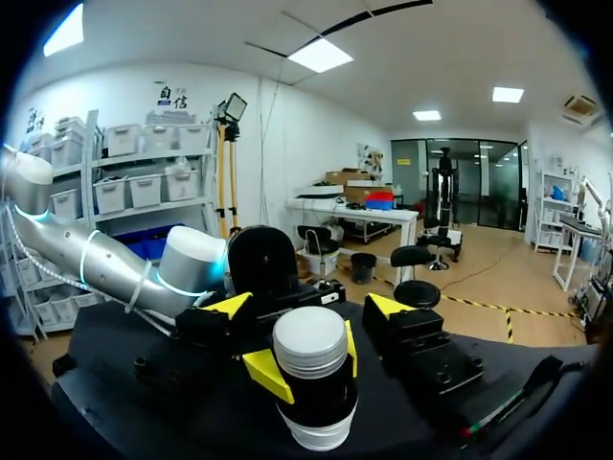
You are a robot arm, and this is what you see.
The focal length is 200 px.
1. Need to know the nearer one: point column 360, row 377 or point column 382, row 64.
Point column 360, row 377.
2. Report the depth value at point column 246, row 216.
Approximately 2.28 m.
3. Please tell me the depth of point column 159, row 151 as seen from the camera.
Approximately 1.20 m.
